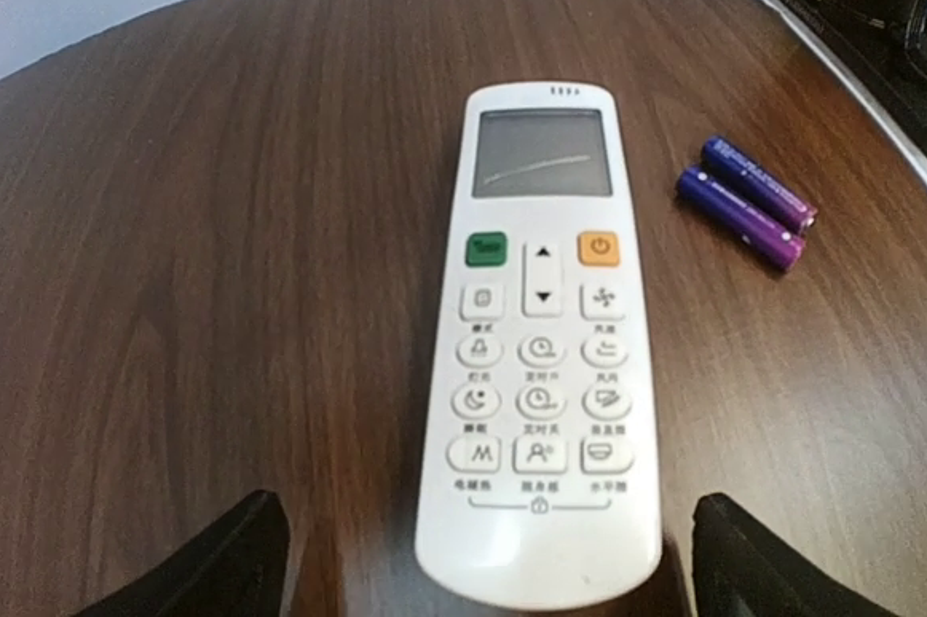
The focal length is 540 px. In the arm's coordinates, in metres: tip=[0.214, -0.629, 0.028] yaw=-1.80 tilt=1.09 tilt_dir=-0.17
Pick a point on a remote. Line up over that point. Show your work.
Remote: pixel (538, 517)
Where the gripper would land: (488, 528)
Gap right in the image ≈ 0.009 m
Gap up in the image ≈ 0.001 m
Image right, in the arm's axes = (cos(yaw), sin(yaw)) = (cos(-1.80), sin(-1.80)) = (-0.227, -0.974)
Image up, in the arm's axes = (-sin(yaw), cos(yaw)) = (0.974, -0.227)
Move = gap right × image right + gap up × image up = 0.009 × (-0.227, -0.974) + 0.001 × (0.974, -0.227) = (-0.001, -0.009) m
New position = tip + move = (0.214, -0.629) + (-0.001, -0.009) = (0.213, -0.638) m
Length of the move = √((-0.001)² + (-0.009)²) = 0.009 m
Already lined up (within 0.02 m)? 0.009 < 0.02, so yes
